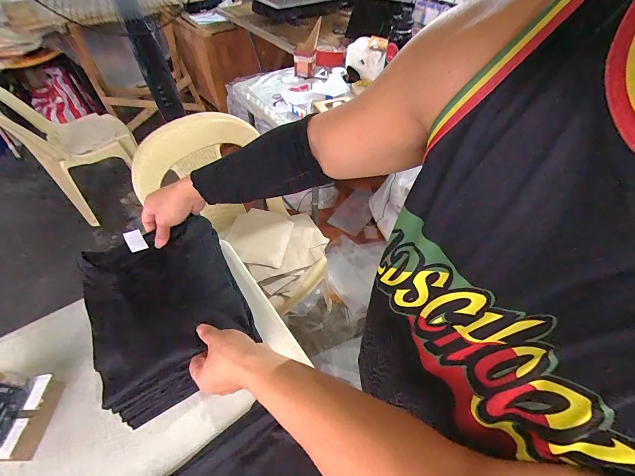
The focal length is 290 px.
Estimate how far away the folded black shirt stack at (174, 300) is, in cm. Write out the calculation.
Edges: (85, 251), (142, 426)
Actual size: about 31.0 cm
Apparent size = sqrt((142 - 85)^2 + (426 - 251)^2) = 184 px
Distance from the camera = focal length * actual size / apparent size = 290 * 31.0 / 184 = 48.9 cm
